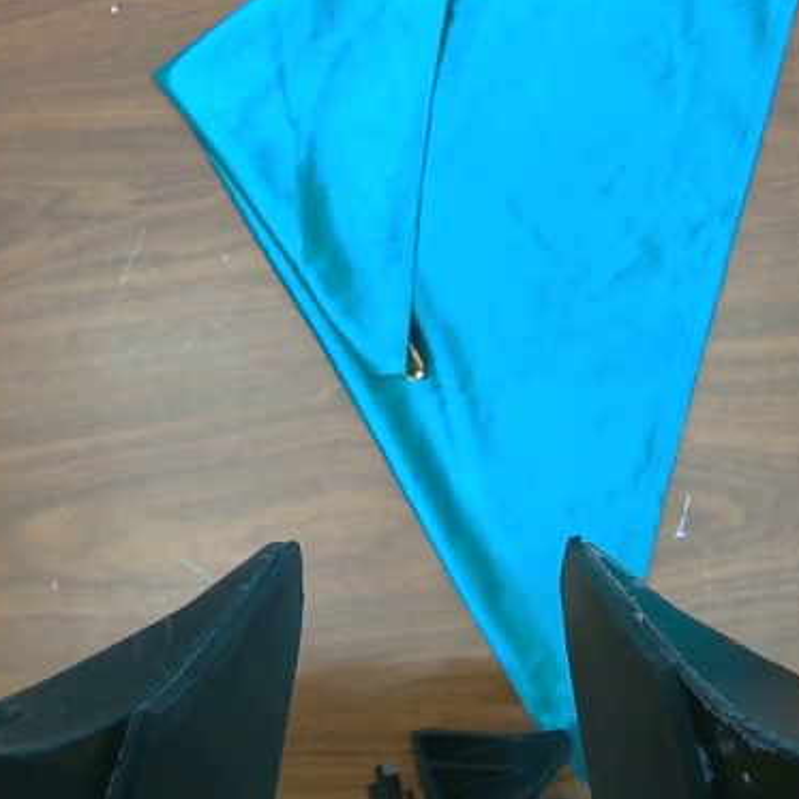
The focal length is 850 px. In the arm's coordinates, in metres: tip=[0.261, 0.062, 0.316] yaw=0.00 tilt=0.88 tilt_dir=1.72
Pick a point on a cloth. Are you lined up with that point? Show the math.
Cloth: at (478, 133)
Going straight down, the gripper lands at: (536, 481)
Gap right in the image ≈ -0.030 m
Gap up in the image ≈ 0.183 m
Image right, in the arm's axes = (cos(yaw), sin(yaw)) = (cos(0.00), sin(0.00)) = (1.000, 0.000)
Image up, in the arm's axes = (-sin(yaw), cos(yaw)) = (0.000, 1.000)
Move = gap right · image right + gap up · image up = -0.030 · (1.000, 0.000) + 0.183 · (0.000, 1.000) = (-0.030, 0.183) m
Goal = tip + move = (0.261, 0.062) + (-0.030, 0.183) = (0.231, 0.245) m
Length of the move = √((-0.030)² + 0.183²) = 0.185 m
Lined up (within 0.02 m)? 0.185 ≥ 0.02, so no
